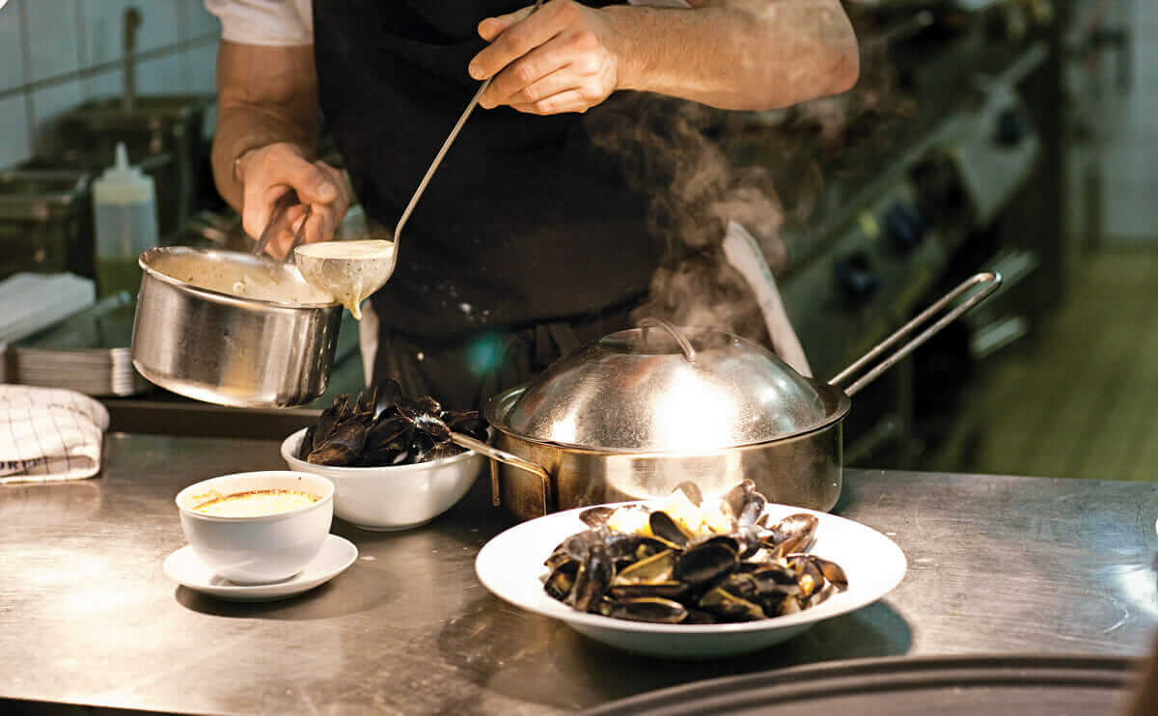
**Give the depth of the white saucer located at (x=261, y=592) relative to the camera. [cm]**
154 centimetres, roughly.

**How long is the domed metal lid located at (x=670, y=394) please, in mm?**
Around 269 millimetres long.

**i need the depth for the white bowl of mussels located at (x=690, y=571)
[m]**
1.42 metres from the camera.

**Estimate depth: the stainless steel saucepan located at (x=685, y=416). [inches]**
I'd estimate 63 inches.

